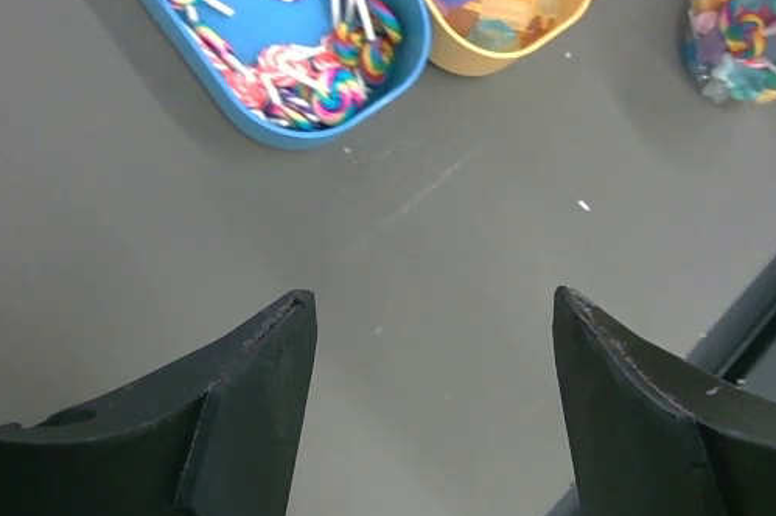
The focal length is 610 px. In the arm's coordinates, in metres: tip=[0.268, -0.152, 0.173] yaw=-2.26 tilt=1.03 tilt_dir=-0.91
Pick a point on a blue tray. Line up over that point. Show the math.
Blue tray: pixel (266, 22)
Spot straight below the gripper: (323, 301)
Error right in the picture ~ -0.033 m
Error up in the picture ~ 0.134 m
Picture right, in the arm's axes = (cos(yaw), sin(yaw)) = (cos(-2.26), sin(-2.26)) = (-0.636, -0.772)
Picture up, in the arm's axes = (-sin(yaw), cos(yaw)) = (0.772, -0.636)
Move = error right * picture right + error up * picture up = -0.033 * (-0.636, -0.772) + 0.134 * (0.772, -0.636) = (0.124, -0.060) m
Target = tip + move = (0.268, -0.152) + (0.124, -0.060) = (0.392, -0.212) m
Length of the move = sqrt(0.124**2 + (-0.060)**2) = 0.138 m
Lined up before moving (within 0.02 m)? 0.138 >= 0.02, so no
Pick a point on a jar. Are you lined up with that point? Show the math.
Jar: pixel (770, 24)
Spot straight below the gripper: (323, 301)
Error right in the picture ~ 0.240 m
Error up in the picture ~ 0.155 m
Picture right, in the arm's axes = (cos(yaw), sin(yaw)) = (cos(-2.26), sin(-2.26)) = (-0.636, -0.772)
Picture up, in the arm's axes = (-sin(yaw), cos(yaw)) = (0.772, -0.636)
Move = error right * picture right + error up * picture up = 0.240 * (-0.636, -0.772) + 0.155 * (0.772, -0.636) = (-0.033, -0.284) m
Target = tip + move = (0.268, -0.152) + (-0.033, -0.284) = (0.235, -0.436) m
Length of the move = sqrt((-0.033)**2 + (-0.284)**2) = 0.286 m
Lined up (within 0.02 m)? 0.286 >= 0.02, so no
